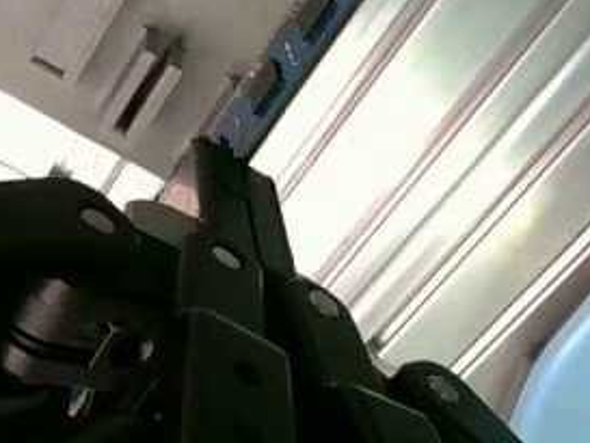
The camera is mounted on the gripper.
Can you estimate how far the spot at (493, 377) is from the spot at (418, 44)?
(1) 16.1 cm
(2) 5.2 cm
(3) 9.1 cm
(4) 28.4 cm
1
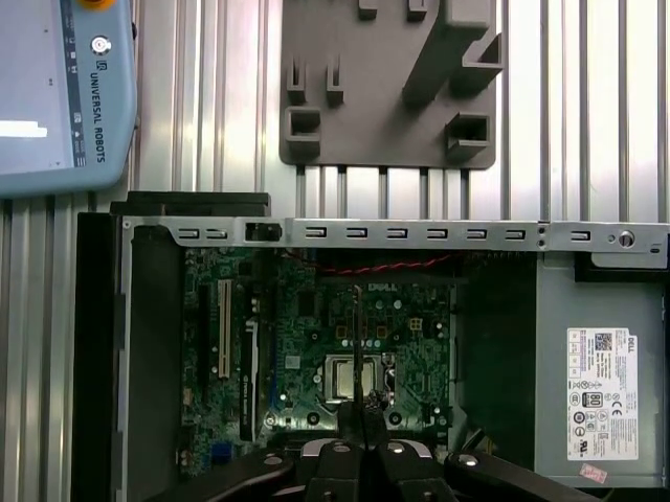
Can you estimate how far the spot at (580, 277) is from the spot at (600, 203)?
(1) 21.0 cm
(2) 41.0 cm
1
